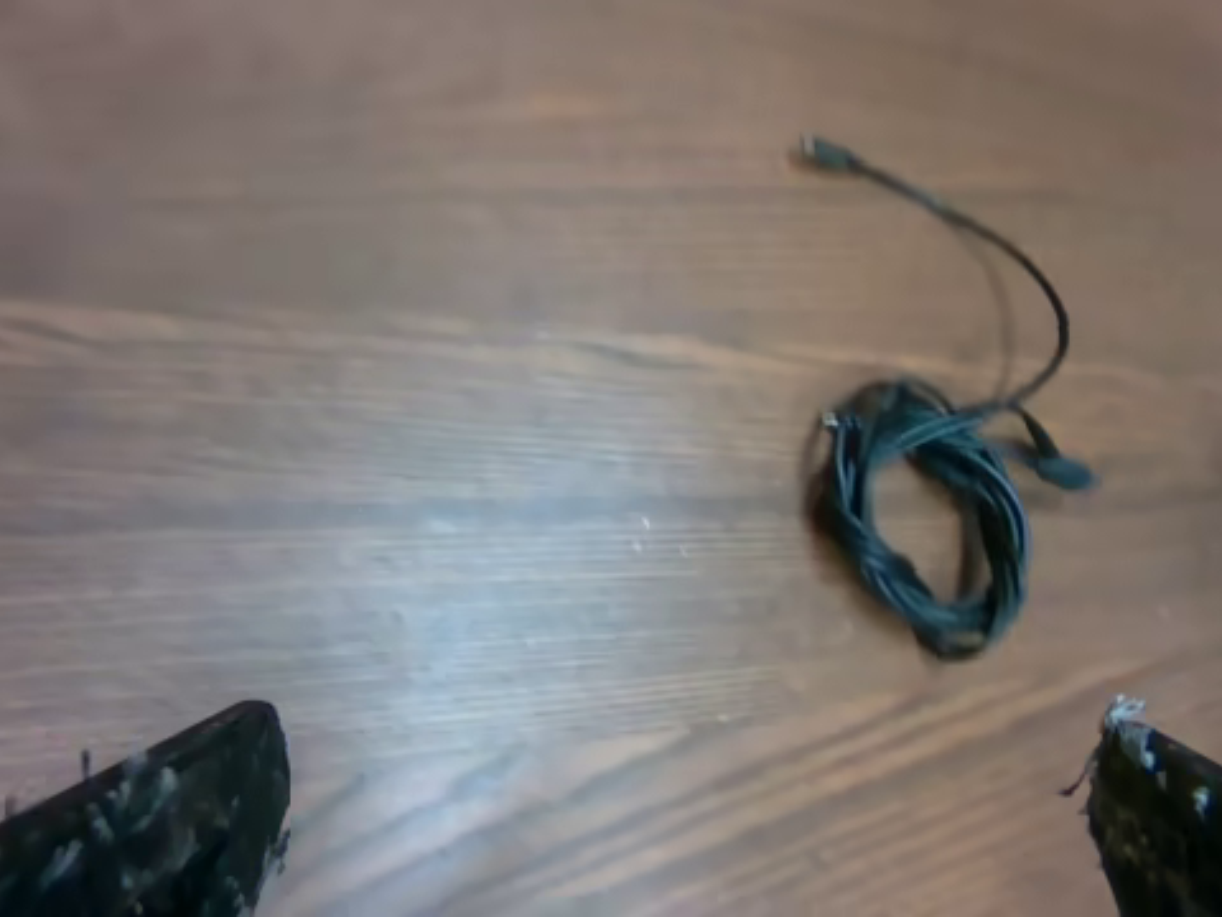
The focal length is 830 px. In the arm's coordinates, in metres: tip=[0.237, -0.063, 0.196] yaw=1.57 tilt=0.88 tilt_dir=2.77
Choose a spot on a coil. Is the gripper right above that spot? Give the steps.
Coil: pixel (927, 510)
Where the gripper would land: (444, 754)
Offset right in the picture ≈ 0.209 m
Offset up in the picture ≈ 0.111 m
Picture right, in the arm's axes = (cos(yaw), sin(yaw)) = (cos(1.57), sin(1.57)) = (0.001, 1.000)
Picture up, in the arm's axes = (-sin(yaw), cos(yaw)) = (-1.000, 0.001)
Move = offset right × picture right + offset up × picture up = 0.209 × (0.001, 1.000) + 0.111 × (-1.000, 0.001) = (-0.111, 0.209) m
Goal = tip + move = (0.237, -0.063) + (-0.111, 0.209) = (0.126, 0.146) m
Distance to move = √((-0.111)² + 0.209²) = 0.237 m
Lined up (within 0.02 m)? 0.237 ≥ 0.02, so no
